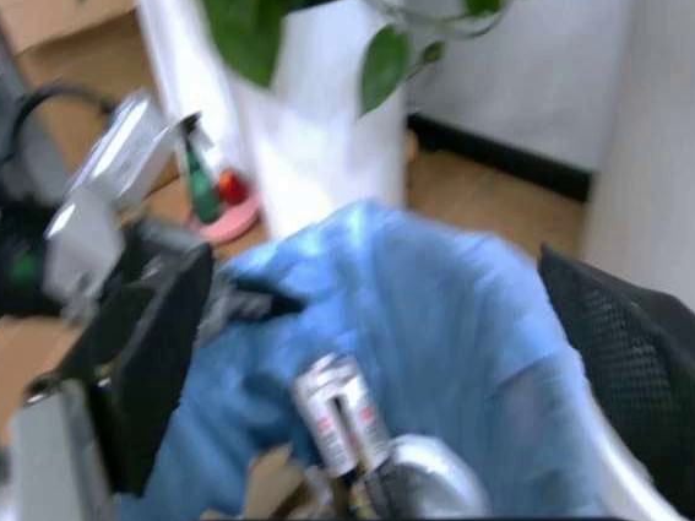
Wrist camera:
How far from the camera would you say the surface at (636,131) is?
about 33.4 cm
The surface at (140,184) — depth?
about 19.9 cm
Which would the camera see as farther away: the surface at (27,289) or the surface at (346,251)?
the surface at (346,251)
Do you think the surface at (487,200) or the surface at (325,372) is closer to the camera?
the surface at (325,372)
